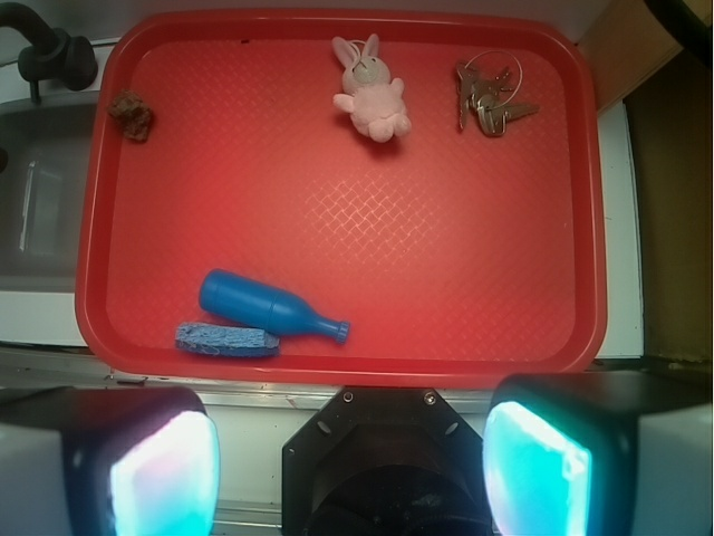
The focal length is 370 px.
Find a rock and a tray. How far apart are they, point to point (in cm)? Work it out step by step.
Rock: at (132, 115), depth ≈ 29.1 cm
Tray: at (468, 245), depth ≈ 30.7 cm
Difference across the image ≈ 29.7 cm
Depth difference = 30.7 − 29.1 = 1.6 cm
Straight-line distance = √(difference across the image² + depth difference²) = √(29.7² + 1.6²) = 29.7 cm
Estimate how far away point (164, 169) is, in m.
0.311
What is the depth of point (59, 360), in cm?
30.9
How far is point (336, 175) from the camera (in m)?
0.313
